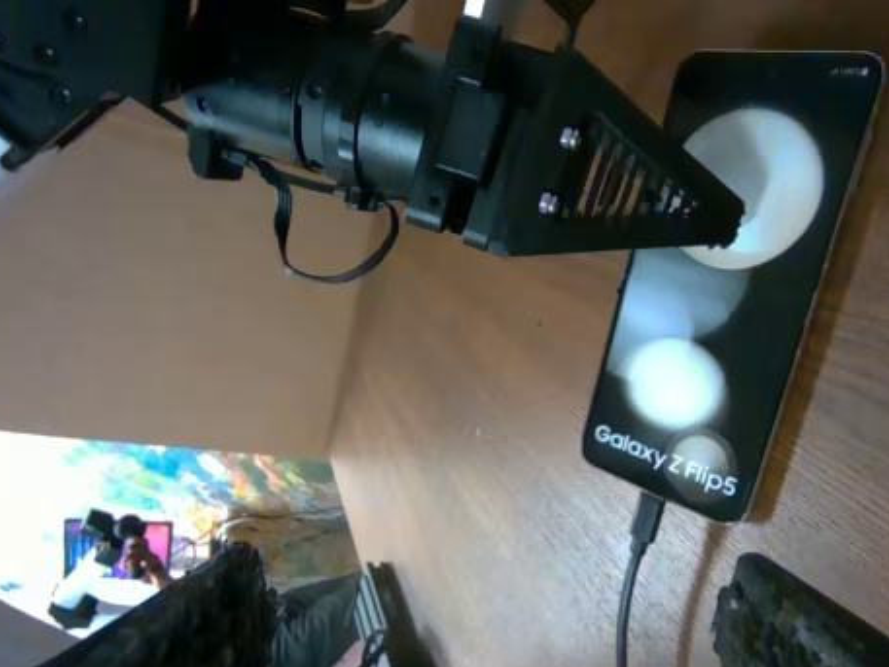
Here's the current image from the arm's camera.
Give the two-axis move, ignoring depth, that centers the gripper on the phone at 769,107.
(A) 9.7 cm to the right, 5.6 cm down (B) 9.7 cm to the left, 5.6 cm down (C) 9.7 cm to the left, 5.6 cm up (D) 9.7 cm to the right, 5.6 cm up
=> (D)
How far ahead along the tool axis is the phone at 769,107 from the TCP?
(A) 3.1 cm (B) 5.5 cm (C) 9.8 cm (D) 17.5 cm
=> (D)
